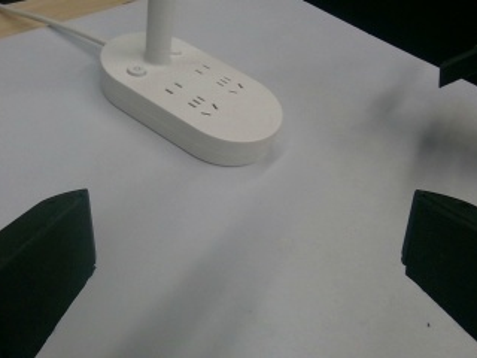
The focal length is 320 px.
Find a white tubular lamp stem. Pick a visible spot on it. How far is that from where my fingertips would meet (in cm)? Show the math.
Where the fingertips would meet: pixel (245, 200), depth ≈ 11.4 cm
White tubular lamp stem: pixel (158, 51), depth ≈ 28.2 cm
Ahead = object depth − fingertip depth = 28.2 − 11.4 = 16.8 cm
Right of the fingertips ≈ -6.1 cm
Down from the fingertips ≈ -11.9 cm
Total distance = √(ahead² + right² + down²) = √(16.8² + (-6.1)² + (-11.9)²) = 21.5 cm
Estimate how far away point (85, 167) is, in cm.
24.5
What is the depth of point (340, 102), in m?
0.379
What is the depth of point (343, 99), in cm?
38.4
